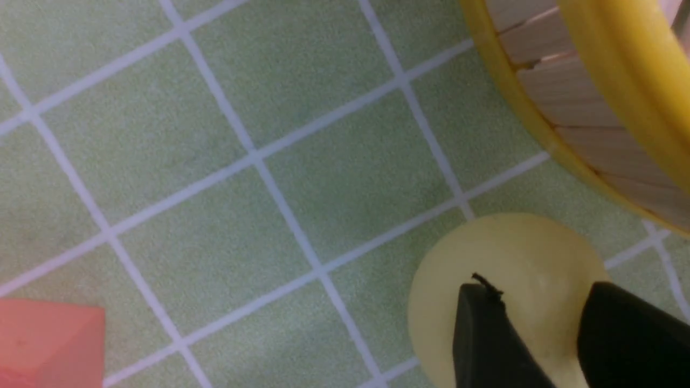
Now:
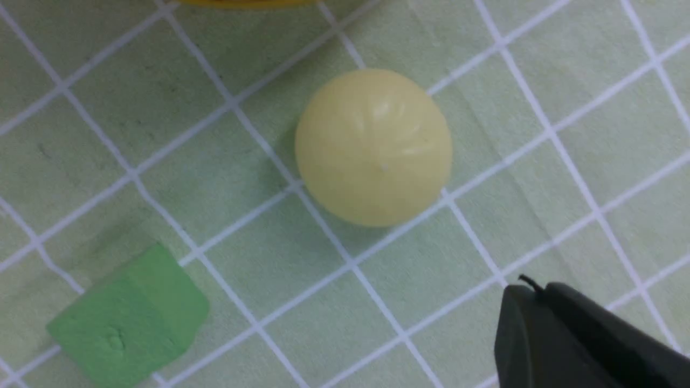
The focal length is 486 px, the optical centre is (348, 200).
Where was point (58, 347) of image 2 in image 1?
out of view
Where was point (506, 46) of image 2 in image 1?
out of view
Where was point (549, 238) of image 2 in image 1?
out of view
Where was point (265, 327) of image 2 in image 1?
out of view
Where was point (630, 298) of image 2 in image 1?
out of view
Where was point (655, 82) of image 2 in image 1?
out of view
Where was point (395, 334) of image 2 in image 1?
out of view
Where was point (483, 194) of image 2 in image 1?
out of view
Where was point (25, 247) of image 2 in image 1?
out of view
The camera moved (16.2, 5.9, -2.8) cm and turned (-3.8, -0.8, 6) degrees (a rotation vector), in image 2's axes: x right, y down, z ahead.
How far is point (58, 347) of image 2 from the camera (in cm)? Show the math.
Same point in image 1: out of view, so can't triangulate
Depth ≈ 20.2 cm
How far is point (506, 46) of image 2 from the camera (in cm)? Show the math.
Same point in image 1: out of view, so can't triangulate
Depth ≈ 18.9 cm
